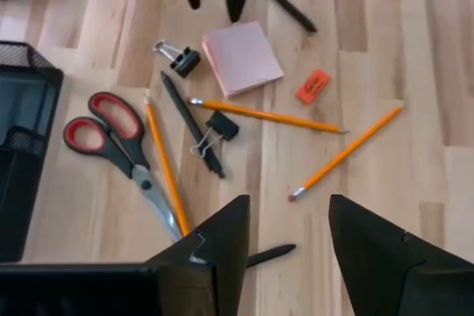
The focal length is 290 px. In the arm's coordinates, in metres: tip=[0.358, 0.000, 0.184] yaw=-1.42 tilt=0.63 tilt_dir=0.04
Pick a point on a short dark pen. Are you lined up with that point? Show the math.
Short dark pen: at (268, 256)
Spot straight below the gripper: (265, 229)
Gap right in the image ≈ 0.003 m
Gap up in the image ≈ -0.028 m
Image right, in the arm's axes = (cos(yaw), sin(yaw)) = (cos(-1.42), sin(-1.42)) = (0.150, -0.989)
Image up, in the arm's axes = (-sin(yaw), cos(yaw)) = (0.989, 0.150)
Move = gap right × image right + gap up × image up = 0.003 × (0.150, -0.989) + (-0.028) × (0.989, 0.150) = (-0.027, -0.007) m
New position = tip + move = (0.358, 0.000) + (-0.027, -0.007) = (0.331, -0.007) m
Length of the move = √((-0.027)² + (-0.007)²) = 0.028 m
Lined up (within 0.02 m)? 0.028 ≥ 0.02, so no
